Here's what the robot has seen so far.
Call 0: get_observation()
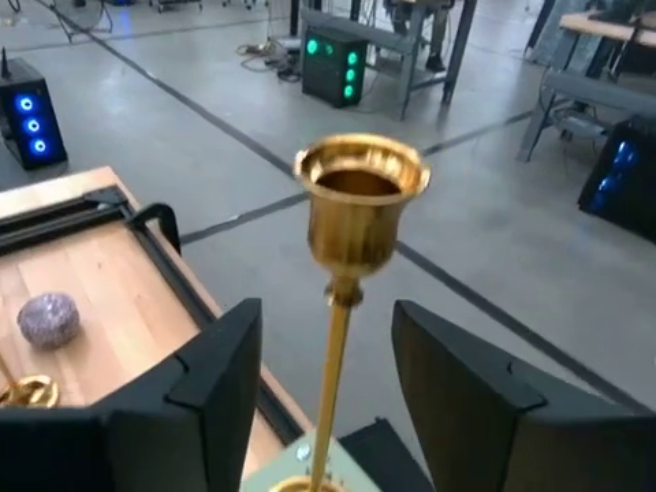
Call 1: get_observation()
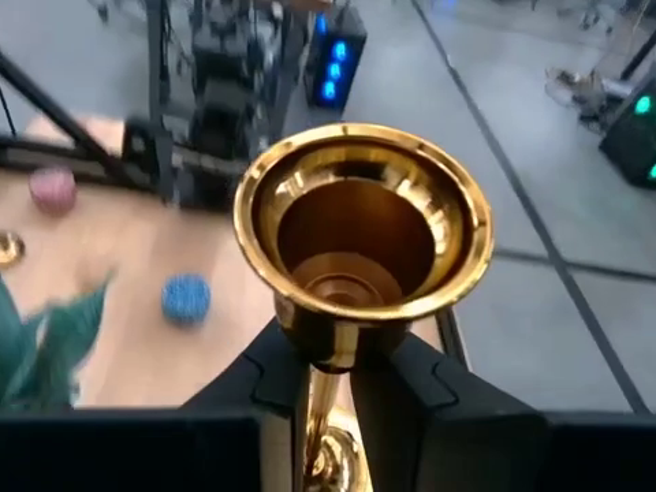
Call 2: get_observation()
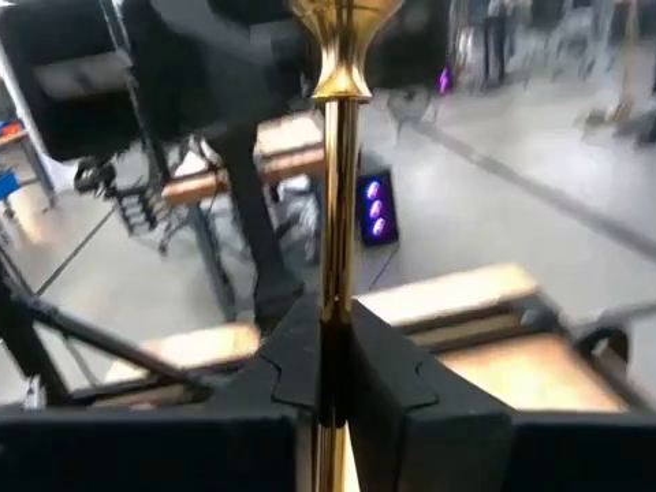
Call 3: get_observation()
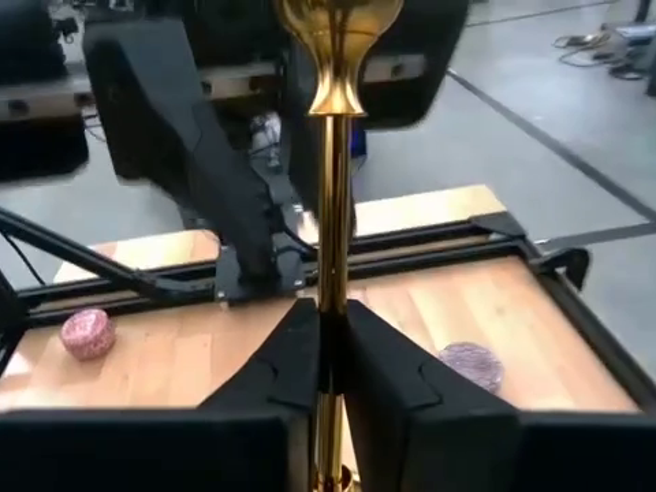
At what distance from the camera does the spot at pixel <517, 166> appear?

From where the picture was taken, the spot at pixel <517, 166> is about 248.8 cm away.

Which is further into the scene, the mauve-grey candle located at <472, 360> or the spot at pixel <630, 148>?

Of the mauve-grey candle located at <472, 360> and the spot at pixel <630, 148>, the one sitting further away is the spot at pixel <630, 148>.

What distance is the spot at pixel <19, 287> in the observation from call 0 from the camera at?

The distance between the lens and the spot at pixel <19, 287> in the observation from call 0 is 56.4 cm.

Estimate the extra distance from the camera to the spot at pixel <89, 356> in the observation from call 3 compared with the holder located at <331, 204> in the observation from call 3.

Seen from the camera, the spot at pixel <89, 356> in the observation from call 3 lies further off than the holder located at <331, 204> in the observation from call 3 by about 45.0 cm.

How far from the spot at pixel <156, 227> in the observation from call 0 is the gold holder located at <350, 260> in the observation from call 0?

The gold holder located at <350, 260> in the observation from call 0 and the spot at pixel <156, 227> in the observation from call 0 sit about 62.8 cm from each other.

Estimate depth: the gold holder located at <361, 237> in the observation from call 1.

The distance from the camera to the gold holder located at <361, 237> in the observation from call 1 is 8.8 cm.

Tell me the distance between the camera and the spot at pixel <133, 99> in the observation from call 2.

The estimated depth of the spot at pixel <133, 99> in the observation from call 2 from the camera is 17.4 cm.

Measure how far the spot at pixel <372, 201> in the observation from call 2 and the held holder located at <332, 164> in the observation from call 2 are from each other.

The distance separating the spot at pixel <372, 201> in the observation from call 2 and the held holder located at <332, 164> in the observation from call 2 is roughly 262.4 cm.

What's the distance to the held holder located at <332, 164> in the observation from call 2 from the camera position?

The estimated depth of the held holder located at <332, 164> in the observation from call 2 from the camera is 8.6 cm.

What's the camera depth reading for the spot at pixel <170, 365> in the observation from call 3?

The distance from the camera to the spot at pixel <170, 365> in the observation from call 3 is 53.6 cm.

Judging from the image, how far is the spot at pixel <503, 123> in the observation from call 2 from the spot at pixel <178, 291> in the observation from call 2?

From the spot at pixel <503, 123> in the observation from call 2 to the spot at pixel <178, 291> in the observation from call 2 it is 356.8 cm.

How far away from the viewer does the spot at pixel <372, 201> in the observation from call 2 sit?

The range from the camera to the spot at pixel <372, 201> in the observation from call 2 is 268.6 cm.

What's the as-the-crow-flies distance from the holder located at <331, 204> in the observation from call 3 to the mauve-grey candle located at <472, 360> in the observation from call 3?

The Euclidean distance from the holder located at <331, 204> in the observation from call 3 to the mauve-grey candle located at <472, 360> in the observation from call 3 measures 41.5 cm.

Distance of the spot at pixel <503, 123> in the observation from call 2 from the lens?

Along the camera's viewing axis, the spot at pixel <503, 123> in the observation from call 2 is 454.5 cm out.

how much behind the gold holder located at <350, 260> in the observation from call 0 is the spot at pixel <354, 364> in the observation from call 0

The depth gap between the gold holder located at <350, 260> in the observation from call 0 and the farther spot at pixel <354, 364> in the observation from call 0 is 145.3 cm.

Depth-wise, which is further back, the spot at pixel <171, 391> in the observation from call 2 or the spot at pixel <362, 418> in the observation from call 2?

Of the spot at pixel <171, 391> in the observation from call 2 and the spot at pixel <362, 418> in the observation from call 2, the camera is farther from the spot at pixel <171, 391> in the observation from call 2.

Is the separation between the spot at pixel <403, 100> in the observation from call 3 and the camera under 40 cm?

Yes.

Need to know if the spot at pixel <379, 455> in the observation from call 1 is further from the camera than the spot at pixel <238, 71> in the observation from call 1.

No.

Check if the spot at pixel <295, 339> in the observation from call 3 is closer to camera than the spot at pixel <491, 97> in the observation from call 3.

Yes.

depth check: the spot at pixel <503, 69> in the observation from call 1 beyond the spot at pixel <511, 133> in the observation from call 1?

Yes.

